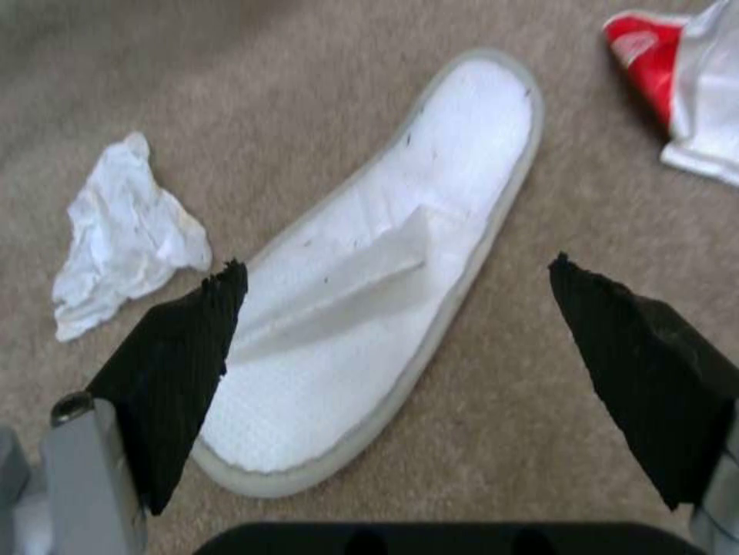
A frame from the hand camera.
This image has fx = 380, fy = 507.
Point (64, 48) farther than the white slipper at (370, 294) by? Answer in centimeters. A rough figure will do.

roughly 15 cm

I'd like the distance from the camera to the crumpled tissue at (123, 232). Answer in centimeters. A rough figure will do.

roughly 25 cm

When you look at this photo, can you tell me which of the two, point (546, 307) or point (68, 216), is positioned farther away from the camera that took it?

point (68, 216)

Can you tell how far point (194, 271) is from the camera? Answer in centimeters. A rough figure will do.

roughly 24 cm

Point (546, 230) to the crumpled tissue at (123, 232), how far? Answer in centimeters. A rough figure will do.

roughly 27 cm

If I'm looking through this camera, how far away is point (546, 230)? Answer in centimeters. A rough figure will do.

roughly 23 cm

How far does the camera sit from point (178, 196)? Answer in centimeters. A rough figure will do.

roughly 26 cm

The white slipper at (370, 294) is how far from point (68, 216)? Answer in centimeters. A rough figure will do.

roughly 23 cm

